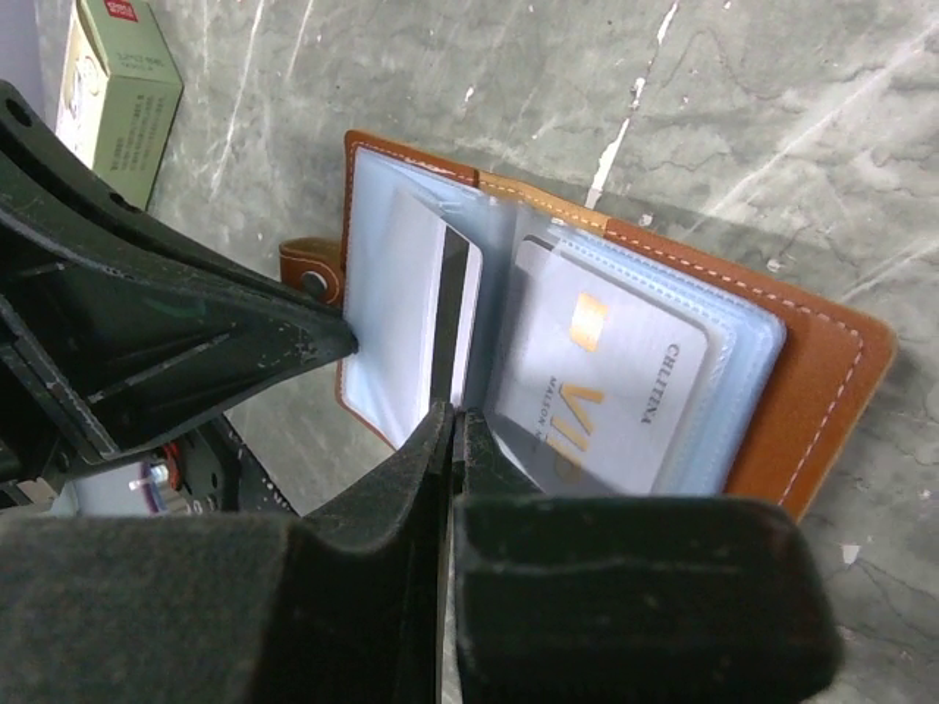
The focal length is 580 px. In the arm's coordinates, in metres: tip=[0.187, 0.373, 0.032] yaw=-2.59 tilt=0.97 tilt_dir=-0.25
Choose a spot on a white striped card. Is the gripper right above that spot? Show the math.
White striped card: pixel (420, 286)
Going straight down, the gripper lands at: (487, 406)
Error right in the picture ≈ -0.022 m
Error up in the picture ≈ 0.030 m
Picture right, in the arm's axes = (cos(yaw), sin(yaw)) = (cos(-2.59), sin(-2.59)) = (-0.852, -0.524)
Picture up, in the arm's axes = (-sin(yaw), cos(yaw)) = (0.524, -0.852)
Move = error right × picture right + error up × picture up = -0.022 × (-0.852, -0.524) + 0.030 × (0.524, -0.852) = (0.034, -0.014) m
Target = tip + move = (0.187, 0.373) + (0.034, -0.014) = (0.221, 0.359) m
Length of the move = √(0.034² + (-0.014)²) = 0.037 m
Lined up (within 0.02 m)? 0.037 ≥ 0.02, so no
